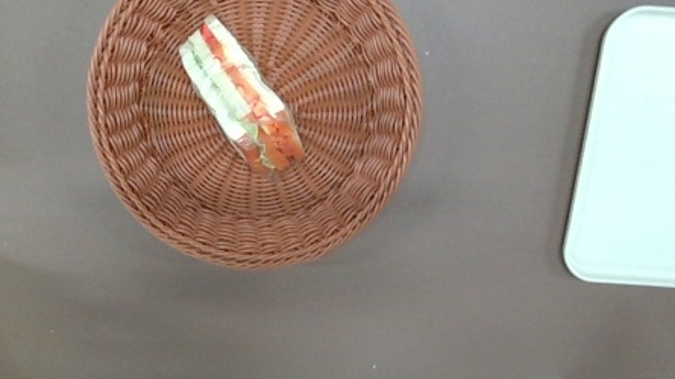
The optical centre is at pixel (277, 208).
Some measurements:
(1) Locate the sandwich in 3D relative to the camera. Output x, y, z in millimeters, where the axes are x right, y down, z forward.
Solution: (-27, -86, 458)
